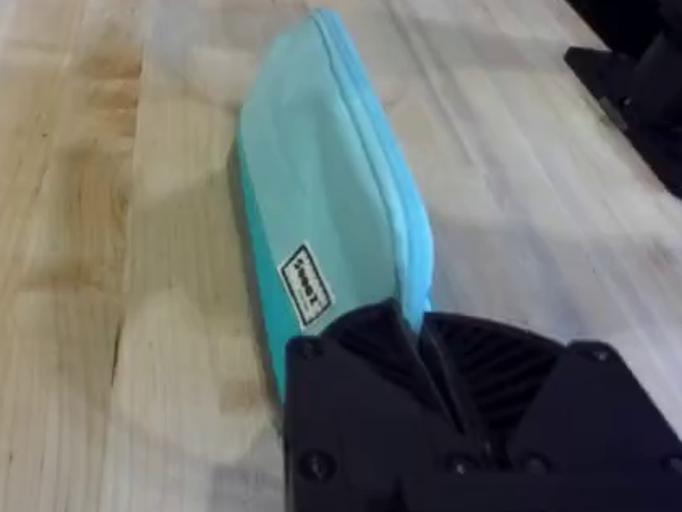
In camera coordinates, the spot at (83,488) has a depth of 20.6 cm.
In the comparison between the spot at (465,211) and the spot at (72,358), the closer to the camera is the spot at (72,358).
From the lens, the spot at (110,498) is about 20.7 cm away.
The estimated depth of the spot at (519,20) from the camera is 62.2 cm.
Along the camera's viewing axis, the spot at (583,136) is 48.6 cm out.
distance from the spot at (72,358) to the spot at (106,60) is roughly 23.9 cm
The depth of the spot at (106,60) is 39.2 cm.
